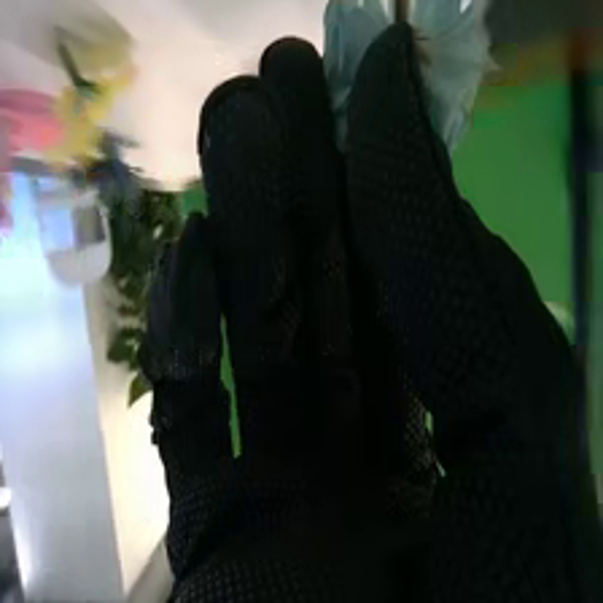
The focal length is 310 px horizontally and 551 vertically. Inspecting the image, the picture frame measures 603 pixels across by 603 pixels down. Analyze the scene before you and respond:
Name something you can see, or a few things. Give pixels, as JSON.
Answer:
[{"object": "pale blue flower", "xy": [453, 68]}]

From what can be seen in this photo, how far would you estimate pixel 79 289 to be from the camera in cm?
222.2

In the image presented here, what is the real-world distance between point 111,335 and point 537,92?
269.7 centimetres

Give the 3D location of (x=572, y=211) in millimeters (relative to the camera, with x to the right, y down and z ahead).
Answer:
(327, -61, 368)

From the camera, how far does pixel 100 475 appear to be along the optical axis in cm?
240.4

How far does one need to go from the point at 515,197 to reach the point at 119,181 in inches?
17.42

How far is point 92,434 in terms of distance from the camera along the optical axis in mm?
2371

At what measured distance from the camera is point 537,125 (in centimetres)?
36.9

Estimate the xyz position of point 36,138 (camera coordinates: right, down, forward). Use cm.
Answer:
(-13.4, -4.5, 15.1)

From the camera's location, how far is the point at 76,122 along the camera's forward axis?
12.8 centimetres

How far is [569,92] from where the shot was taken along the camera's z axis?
1.170 ft

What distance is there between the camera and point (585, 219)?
0.362m

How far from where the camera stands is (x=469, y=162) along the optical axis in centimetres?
39.9
